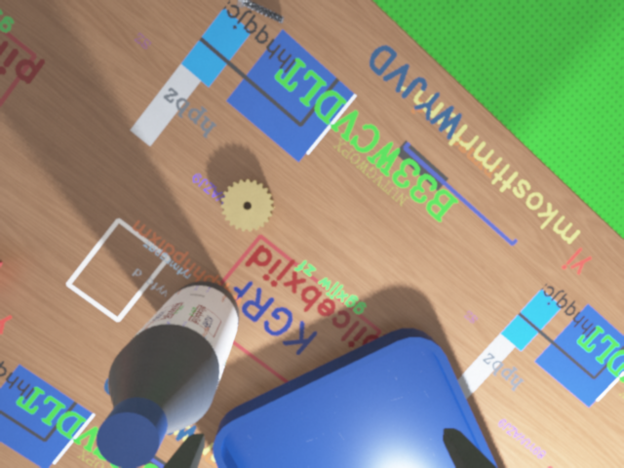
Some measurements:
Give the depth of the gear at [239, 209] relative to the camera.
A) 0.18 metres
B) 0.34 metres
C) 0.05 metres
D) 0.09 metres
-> B
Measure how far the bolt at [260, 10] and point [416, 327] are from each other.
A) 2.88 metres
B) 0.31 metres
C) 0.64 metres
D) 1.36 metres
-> B
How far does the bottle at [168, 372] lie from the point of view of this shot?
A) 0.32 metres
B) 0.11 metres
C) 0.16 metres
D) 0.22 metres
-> D
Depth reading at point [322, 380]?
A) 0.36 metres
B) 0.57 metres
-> A
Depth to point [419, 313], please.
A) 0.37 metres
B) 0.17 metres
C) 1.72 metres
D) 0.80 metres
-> A
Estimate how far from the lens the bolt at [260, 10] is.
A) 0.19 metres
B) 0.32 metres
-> B
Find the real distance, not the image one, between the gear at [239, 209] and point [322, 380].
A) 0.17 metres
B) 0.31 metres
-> A
